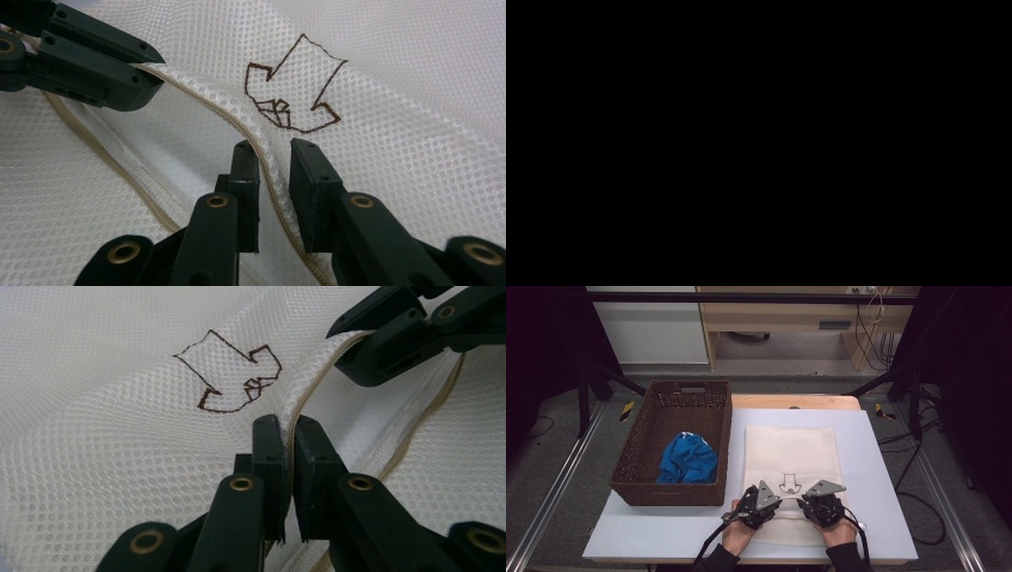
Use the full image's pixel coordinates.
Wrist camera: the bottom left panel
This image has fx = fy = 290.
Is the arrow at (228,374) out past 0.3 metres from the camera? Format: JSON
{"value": false}

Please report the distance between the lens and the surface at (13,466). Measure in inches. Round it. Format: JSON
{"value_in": 5}

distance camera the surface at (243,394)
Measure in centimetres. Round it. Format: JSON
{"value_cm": 16}

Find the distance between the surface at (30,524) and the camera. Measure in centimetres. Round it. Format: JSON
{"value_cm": 12}

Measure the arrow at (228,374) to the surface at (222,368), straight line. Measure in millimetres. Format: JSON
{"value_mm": 5}

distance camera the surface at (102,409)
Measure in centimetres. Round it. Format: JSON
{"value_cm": 15}

